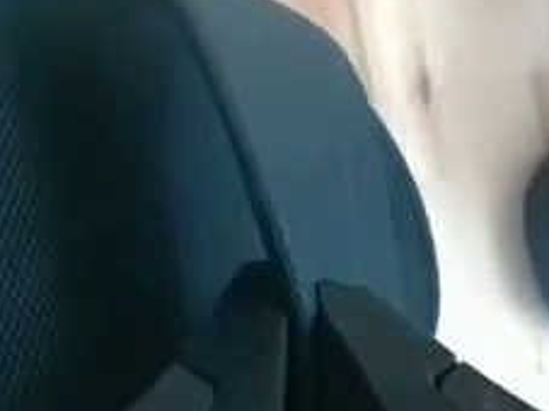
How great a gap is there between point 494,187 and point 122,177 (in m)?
0.222

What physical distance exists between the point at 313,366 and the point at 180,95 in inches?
1.92

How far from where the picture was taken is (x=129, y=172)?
4.82 inches

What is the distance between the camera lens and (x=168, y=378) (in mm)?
71

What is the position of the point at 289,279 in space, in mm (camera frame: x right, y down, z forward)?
(2, 9, 96)

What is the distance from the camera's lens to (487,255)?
1.027ft

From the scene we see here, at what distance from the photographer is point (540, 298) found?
1.063ft

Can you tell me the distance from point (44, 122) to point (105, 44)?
16mm

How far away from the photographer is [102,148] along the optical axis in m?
0.122

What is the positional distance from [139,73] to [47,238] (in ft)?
0.096

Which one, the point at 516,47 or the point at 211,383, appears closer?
the point at 211,383

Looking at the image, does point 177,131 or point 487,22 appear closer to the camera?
point 177,131

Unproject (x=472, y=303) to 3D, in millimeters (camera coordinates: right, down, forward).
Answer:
(75, 37, 309)

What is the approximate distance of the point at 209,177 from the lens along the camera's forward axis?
11.9 cm

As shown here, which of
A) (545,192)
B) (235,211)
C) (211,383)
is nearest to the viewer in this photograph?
(211,383)

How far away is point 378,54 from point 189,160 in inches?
7.34

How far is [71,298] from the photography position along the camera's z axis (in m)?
0.121

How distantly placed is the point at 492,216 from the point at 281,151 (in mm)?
217

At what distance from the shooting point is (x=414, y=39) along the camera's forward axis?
300mm

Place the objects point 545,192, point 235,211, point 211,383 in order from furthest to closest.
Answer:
point 545,192, point 235,211, point 211,383

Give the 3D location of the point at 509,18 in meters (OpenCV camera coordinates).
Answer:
(0.095, -0.077, 0.322)

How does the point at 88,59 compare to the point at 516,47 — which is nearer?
the point at 88,59

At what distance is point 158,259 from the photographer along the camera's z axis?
122mm
